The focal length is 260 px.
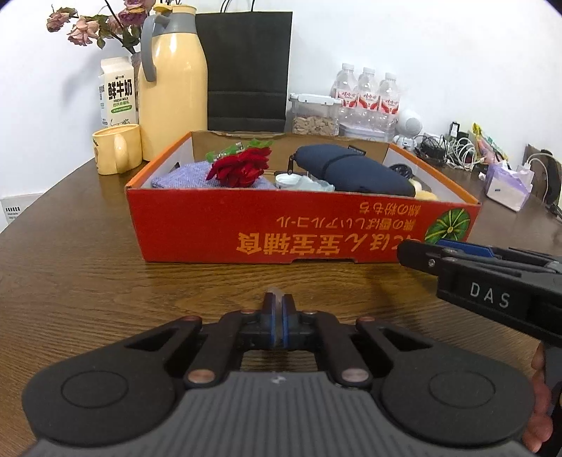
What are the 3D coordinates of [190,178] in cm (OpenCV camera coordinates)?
(-8.2, -5.3, 23.1)

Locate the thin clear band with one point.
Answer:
(275,290)

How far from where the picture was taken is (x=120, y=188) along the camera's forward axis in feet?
1.14

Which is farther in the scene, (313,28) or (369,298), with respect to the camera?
(313,28)

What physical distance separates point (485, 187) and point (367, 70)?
1.408 ft

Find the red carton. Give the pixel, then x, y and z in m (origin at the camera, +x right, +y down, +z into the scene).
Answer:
(246, 225), at (-0.024, -0.007, 0.196)

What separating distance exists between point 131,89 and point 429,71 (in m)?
0.81

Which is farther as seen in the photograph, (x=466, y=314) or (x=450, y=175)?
(x=450, y=175)

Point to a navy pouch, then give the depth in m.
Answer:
(351,172), 0.227 m

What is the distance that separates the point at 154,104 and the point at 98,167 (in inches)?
6.15

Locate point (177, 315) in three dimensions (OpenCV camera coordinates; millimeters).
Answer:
(-72, 57, 170)

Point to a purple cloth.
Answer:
(183, 178)

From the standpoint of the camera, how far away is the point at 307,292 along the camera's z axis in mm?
200

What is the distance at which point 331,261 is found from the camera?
0.759 feet

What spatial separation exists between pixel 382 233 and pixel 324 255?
5.4 centimetres

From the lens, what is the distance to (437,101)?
0.64m

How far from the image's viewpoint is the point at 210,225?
19.4 cm

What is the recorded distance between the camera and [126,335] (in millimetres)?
149

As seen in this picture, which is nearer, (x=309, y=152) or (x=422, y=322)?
(x=422, y=322)

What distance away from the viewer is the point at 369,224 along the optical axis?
206 millimetres

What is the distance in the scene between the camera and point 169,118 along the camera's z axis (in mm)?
406
